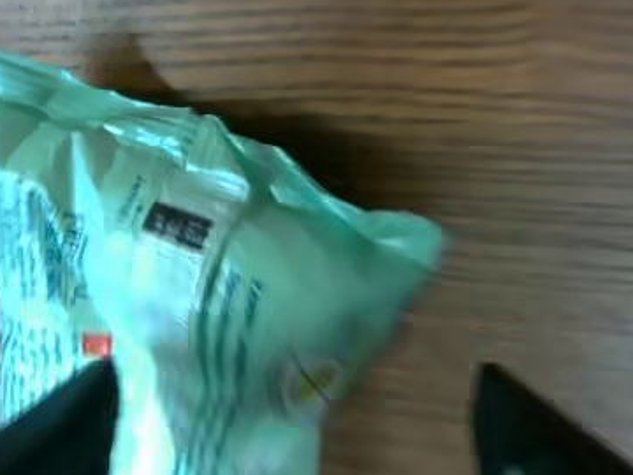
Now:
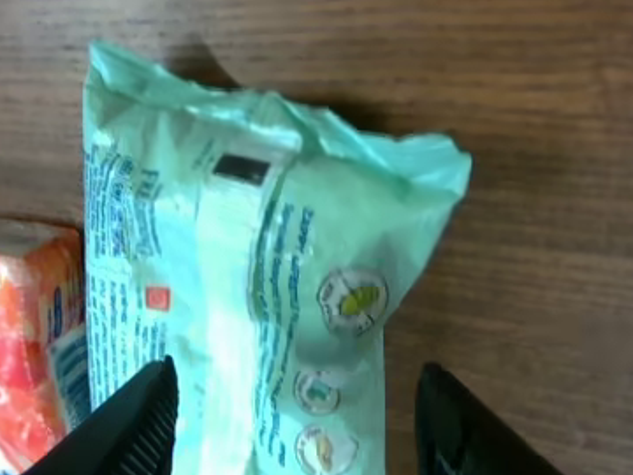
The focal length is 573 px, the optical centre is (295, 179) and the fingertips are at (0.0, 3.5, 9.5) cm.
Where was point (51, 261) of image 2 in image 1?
out of view
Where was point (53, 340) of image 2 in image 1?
out of view
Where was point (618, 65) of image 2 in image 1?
[556, 37]
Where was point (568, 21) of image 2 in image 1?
out of view
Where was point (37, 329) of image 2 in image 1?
out of view
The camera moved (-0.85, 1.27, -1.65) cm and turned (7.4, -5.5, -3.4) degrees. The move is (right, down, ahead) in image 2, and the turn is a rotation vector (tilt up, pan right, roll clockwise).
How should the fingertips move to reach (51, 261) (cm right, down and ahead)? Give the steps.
Same point in image 1: out of view, so can't triangulate
Depth by eye ≈ 13.8 cm
Right of the camera = (x - centre x) * depth / focal length = (51 - 295) * 13.8 / 573 = -5.9 cm
Down from the camera = (y - centre y) * depth / focal length = (261 - 179) * 13.8 / 573 = 2.0 cm
From the fingertips = (right, down, depth) - fingertips = (-5.9, 2.0, 13.8) - (0.0, 3.5, 9.5) = (-5.9, -1.5, 4.3) cm
If I closed now, would that point be between the fingertips? no
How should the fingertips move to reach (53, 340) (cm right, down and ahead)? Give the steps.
Same point in image 1: out of view, so can't triangulate
Depth by eye ≈ 14.1 cm
Right of the camera = (x - centre x) * depth / focal length = (53 - 295) * 14.1 / 573 = -6.0 cm
Down from the camera = (y - centre y) * depth / focal length = (340 - 179) * 14.1 / 573 = 4.0 cm
From the fingertips = (right, down, depth) - fingertips = (-6.0, 4.0, 14.1) - (0.0, 3.5, 9.5) = (-6.0, 0.5, 4.6) cm
If I closed now, would that point be between the fingertips? no
